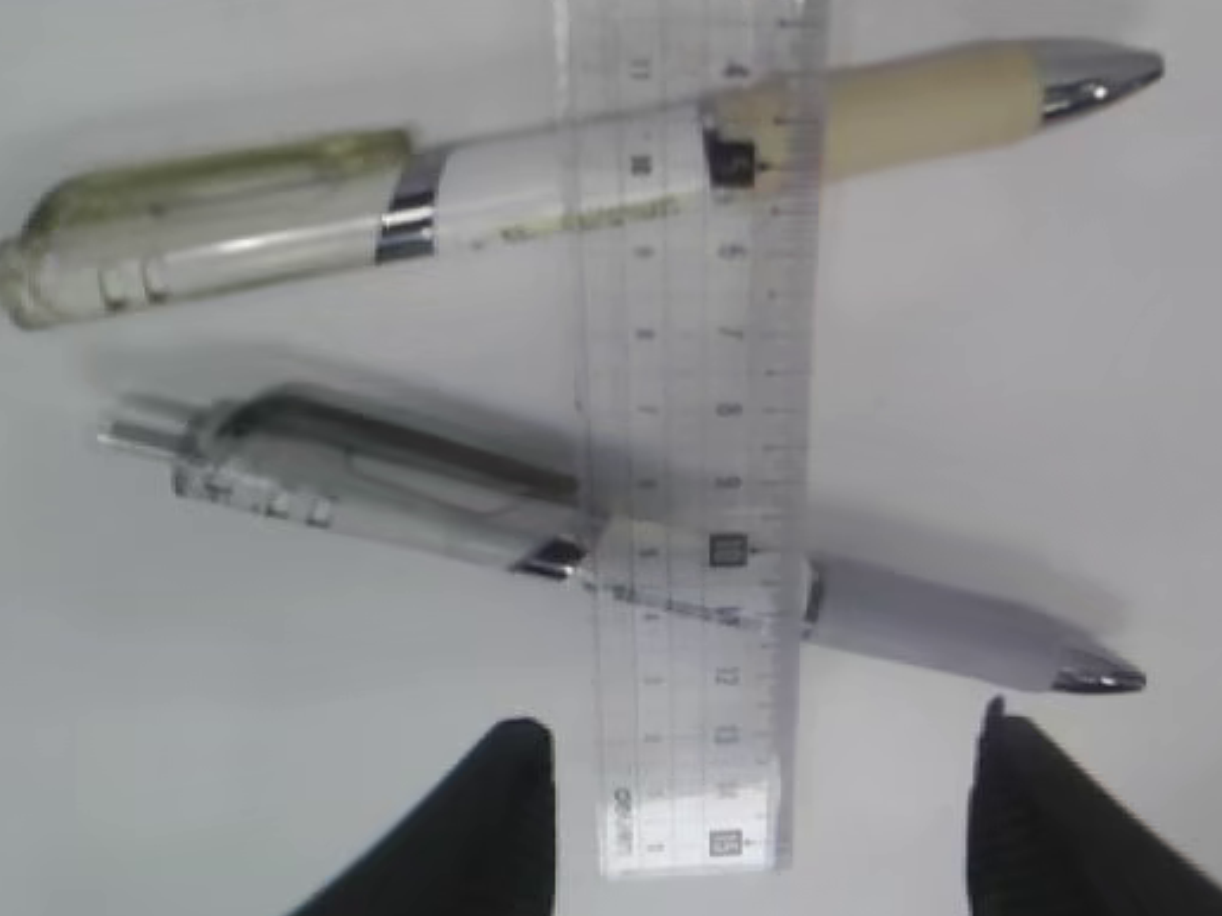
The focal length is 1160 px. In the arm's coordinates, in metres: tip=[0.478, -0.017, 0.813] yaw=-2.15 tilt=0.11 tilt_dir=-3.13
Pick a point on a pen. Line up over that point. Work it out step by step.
Pen: at (150, 236)
Where the gripper would land: (741, 571)
Error right in the picture ≈ -0.068 m
Error up in the picture ≈ 0.049 m
Picture right, in the arm's axes = (cos(yaw), sin(yaw)) = (cos(-2.15), sin(-2.15)) = (-0.547, -0.837)
Picture up, in the arm's axes = (-sin(yaw), cos(yaw)) = (0.837, -0.547)
Move = error right × picture right + error up × picture up = -0.068 × (-0.547, -0.837) + 0.049 × (0.837, -0.547) = (0.078, 0.030) m
Goal = tip + move = (0.478, -0.017) + (0.078, 0.030) = (0.556, 0.013) m
Distance to move = √(0.078² + 0.030²) = 0.084 m
Lined up before the move (within 0.02 m)? 0.084 ≥ 0.02, so no
